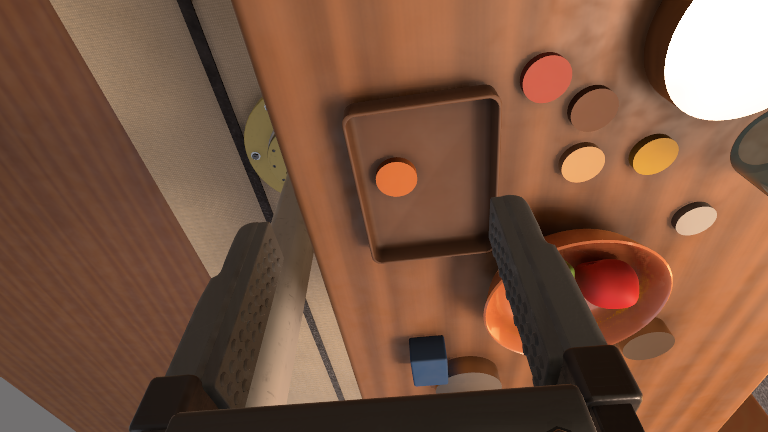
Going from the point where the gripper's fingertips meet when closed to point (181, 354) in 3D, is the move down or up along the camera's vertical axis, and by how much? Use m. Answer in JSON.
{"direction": "down", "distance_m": 0.027}

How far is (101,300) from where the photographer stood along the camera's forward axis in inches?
61.64

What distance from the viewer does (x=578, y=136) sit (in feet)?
1.115

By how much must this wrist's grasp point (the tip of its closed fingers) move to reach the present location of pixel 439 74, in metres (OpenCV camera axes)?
(0.043, -0.111, 0.176)

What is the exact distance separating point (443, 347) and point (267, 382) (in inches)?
9.95

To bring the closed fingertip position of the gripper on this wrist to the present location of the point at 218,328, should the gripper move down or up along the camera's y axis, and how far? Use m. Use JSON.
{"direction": "down", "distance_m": 0.023}

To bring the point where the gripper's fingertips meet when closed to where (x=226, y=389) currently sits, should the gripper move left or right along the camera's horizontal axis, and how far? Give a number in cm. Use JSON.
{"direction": "left", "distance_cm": 3.4}

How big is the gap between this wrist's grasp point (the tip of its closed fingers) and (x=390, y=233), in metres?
0.272

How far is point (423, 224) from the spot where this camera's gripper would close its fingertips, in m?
0.268

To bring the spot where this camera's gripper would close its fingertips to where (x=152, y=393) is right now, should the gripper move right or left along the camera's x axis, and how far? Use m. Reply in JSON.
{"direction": "left", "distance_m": 0.046}

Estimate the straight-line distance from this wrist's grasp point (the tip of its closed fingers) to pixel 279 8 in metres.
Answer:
0.218

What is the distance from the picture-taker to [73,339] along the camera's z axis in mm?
1723

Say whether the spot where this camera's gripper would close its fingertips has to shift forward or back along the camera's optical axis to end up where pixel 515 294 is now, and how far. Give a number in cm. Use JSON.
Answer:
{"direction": "back", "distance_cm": 2.8}

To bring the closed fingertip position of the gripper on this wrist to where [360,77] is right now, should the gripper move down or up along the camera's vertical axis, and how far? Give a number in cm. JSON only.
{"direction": "up", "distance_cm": 10.9}

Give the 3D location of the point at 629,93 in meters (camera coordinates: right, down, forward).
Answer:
(0.193, -0.096, 0.317)

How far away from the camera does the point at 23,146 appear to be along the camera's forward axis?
1145mm

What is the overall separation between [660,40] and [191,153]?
3.774 ft

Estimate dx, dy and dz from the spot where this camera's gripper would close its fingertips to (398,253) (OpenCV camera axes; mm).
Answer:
(15, 33, 272)

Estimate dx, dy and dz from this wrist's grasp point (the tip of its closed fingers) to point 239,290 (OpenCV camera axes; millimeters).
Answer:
(-37, 15, -25)

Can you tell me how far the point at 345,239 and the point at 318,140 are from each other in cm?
11.3
